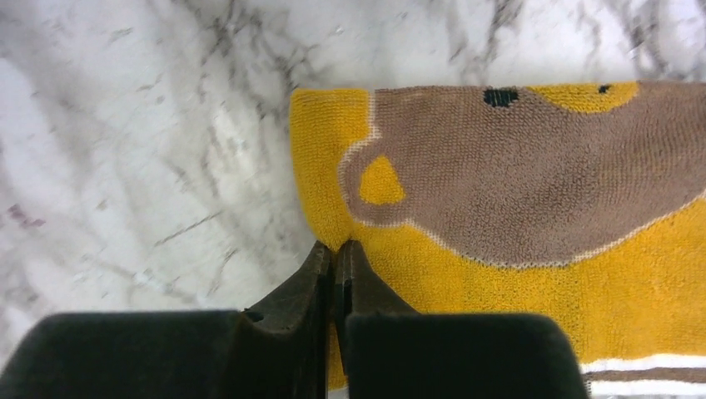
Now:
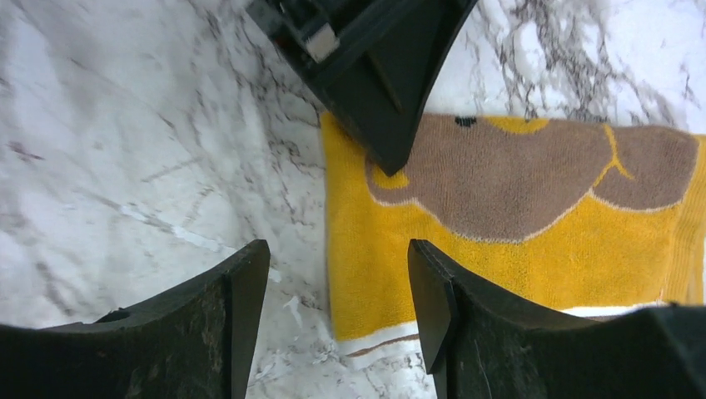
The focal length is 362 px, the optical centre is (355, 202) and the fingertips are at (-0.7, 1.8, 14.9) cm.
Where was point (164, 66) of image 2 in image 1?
[167, 99]
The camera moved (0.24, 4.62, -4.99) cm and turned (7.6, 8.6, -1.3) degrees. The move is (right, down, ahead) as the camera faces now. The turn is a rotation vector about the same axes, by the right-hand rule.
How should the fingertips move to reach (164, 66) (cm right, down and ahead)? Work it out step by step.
Match in image 1: (167, 99)
Lens distortion: small
Without the rotation = (167, 99) rotated by (-7.6, -8.6, 1.3) degrees = (101, 137)
Shift in y = 137 - 66 = 71 px
Pixels from centre = 137 - 202 = -65 px
Depth = (focal length * move down - pixels from centre * move ahead) / shift = (362 * 4.62 - (-65) * (-4.99)) / 71 = (1672.44 - 324.35) / 71 = 1348.09 / 71 = 19.0 cm
Right of the camera ~ -10.2 cm
Down from the camera ~ -7.2 cm
Offset = (right, down, depth) - fingertips = (-10.2, -7.2, 19.0) - (-0.7, 1.8, 14.9) = (-9.5, -9.0, 4.1) cm
Is that point where the fingertips would close? no
